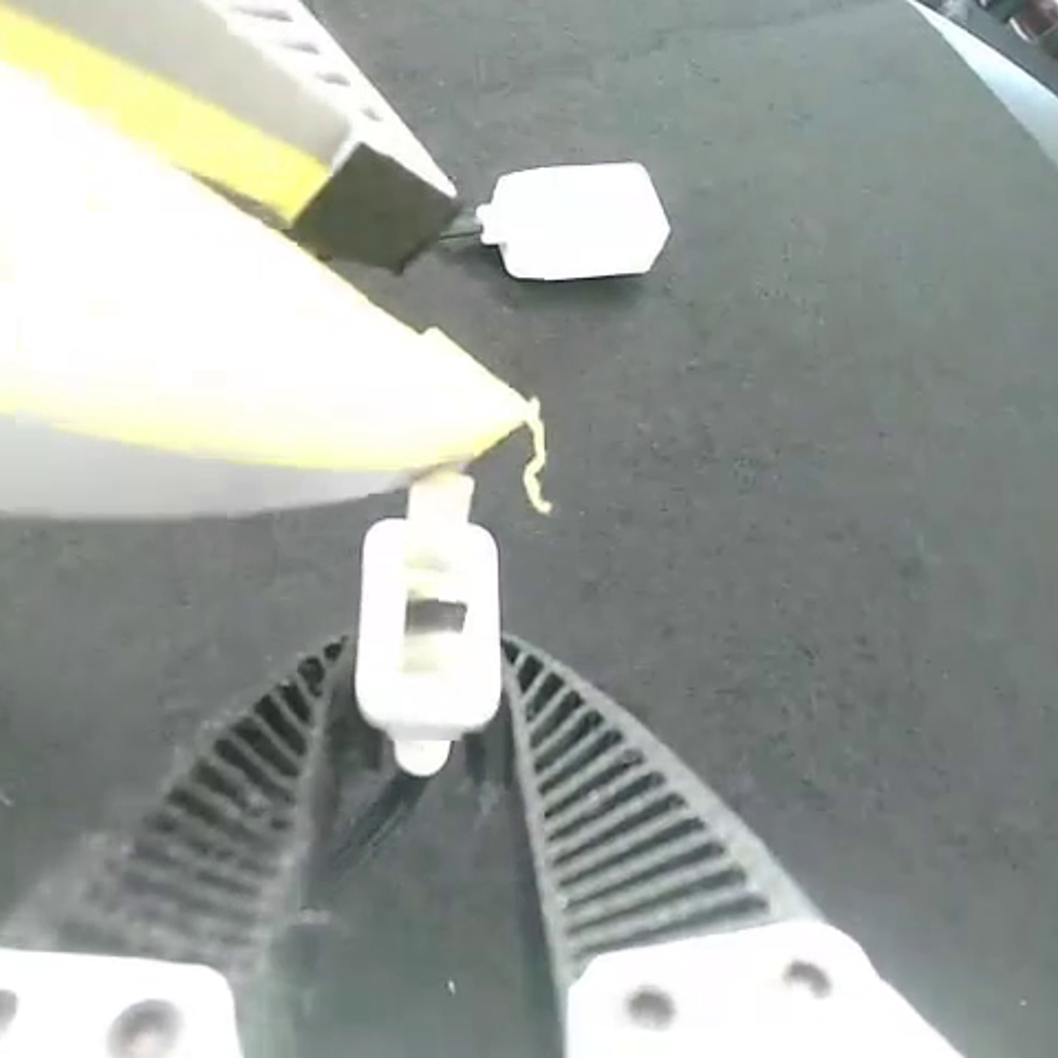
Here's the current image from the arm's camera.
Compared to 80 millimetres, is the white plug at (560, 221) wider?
No
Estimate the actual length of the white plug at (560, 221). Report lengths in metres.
0.054 metres
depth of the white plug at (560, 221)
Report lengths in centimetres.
29.2 centimetres
